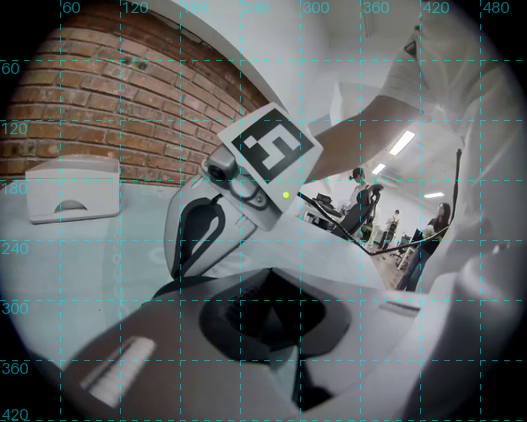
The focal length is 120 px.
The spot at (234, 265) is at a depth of 187 millimetres.
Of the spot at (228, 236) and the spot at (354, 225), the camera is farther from the spot at (354, 225).
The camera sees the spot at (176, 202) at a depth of 116 millimetres.
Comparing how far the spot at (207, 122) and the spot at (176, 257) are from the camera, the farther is the spot at (207, 122).
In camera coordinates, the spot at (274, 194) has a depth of 102 millimetres.
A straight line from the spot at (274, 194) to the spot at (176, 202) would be 102 millimetres long.
